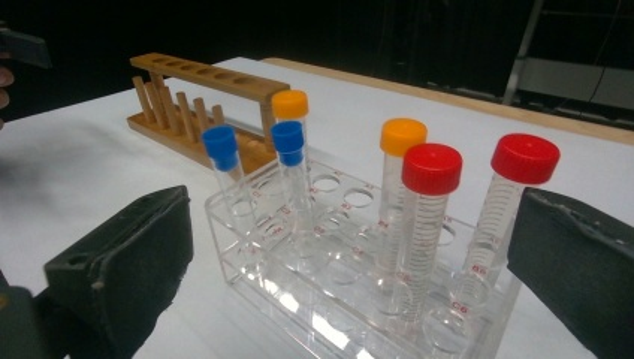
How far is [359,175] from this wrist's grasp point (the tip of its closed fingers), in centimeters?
22.3

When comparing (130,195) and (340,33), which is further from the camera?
(340,33)

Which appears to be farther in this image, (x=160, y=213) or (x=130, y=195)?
(x=130, y=195)

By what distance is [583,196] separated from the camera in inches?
11.58

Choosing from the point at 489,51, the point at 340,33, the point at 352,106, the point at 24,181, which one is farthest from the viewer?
the point at 489,51

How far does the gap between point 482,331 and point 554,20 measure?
2016 mm

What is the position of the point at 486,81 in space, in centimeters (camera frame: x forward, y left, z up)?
(207.9, -109.5, 62.7)

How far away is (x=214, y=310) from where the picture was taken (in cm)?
21.0

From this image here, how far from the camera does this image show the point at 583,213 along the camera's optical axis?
70 millimetres

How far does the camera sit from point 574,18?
1.542 m

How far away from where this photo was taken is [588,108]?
1.772 m

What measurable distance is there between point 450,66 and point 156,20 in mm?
1863

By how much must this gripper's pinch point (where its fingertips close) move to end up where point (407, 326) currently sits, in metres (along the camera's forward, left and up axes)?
(0.014, -0.027, -0.051)

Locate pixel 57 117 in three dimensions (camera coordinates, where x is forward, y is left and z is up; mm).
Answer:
(477, 383, 91)

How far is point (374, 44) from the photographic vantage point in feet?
5.301

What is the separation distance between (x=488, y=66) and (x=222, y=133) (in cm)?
229.2

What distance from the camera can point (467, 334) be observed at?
0.403ft

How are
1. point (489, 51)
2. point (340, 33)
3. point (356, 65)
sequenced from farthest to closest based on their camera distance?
point (489, 51) → point (356, 65) → point (340, 33)

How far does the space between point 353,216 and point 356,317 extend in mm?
61

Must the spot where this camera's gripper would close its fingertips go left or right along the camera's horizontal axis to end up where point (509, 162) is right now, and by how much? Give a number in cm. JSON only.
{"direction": "right", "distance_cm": 6.2}

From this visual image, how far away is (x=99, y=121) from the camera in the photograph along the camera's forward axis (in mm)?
461

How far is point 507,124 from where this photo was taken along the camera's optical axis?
418mm

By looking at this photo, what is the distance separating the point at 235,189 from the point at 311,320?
9.0 cm

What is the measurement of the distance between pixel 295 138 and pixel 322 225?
50 mm

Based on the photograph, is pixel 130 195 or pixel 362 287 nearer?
pixel 362 287

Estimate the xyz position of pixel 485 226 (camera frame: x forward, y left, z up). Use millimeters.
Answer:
(142, -74, -21)

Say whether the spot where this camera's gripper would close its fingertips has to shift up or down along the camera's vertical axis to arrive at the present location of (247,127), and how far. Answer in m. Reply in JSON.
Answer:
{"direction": "up", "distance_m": 0.074}
